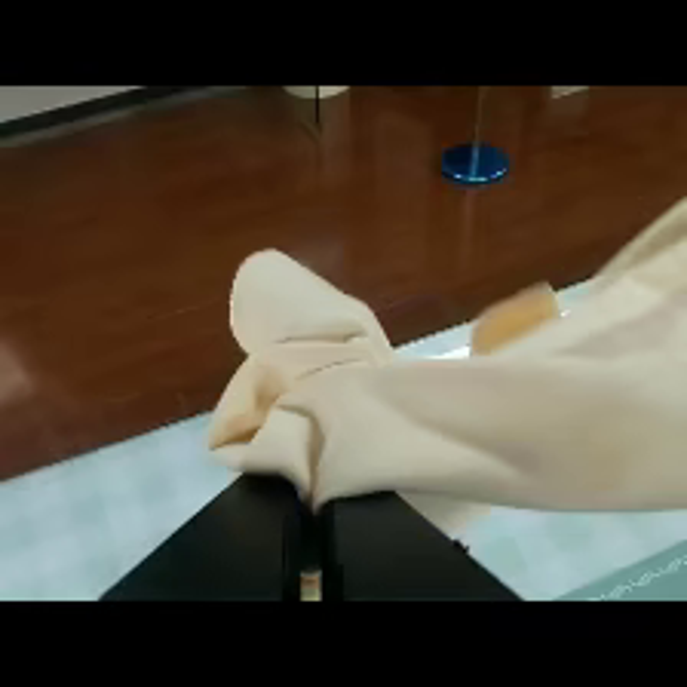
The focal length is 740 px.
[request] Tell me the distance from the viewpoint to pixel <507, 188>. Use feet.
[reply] Depth: 7.1 ft.
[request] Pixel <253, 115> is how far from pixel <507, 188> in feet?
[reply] Straight line: 3.0 ft.
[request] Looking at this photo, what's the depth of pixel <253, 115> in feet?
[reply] It's about 8.2 ft away.
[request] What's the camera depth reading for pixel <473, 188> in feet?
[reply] Maybe 7.1 ft.
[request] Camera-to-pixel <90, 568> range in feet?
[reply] Close to 2.5 ft.
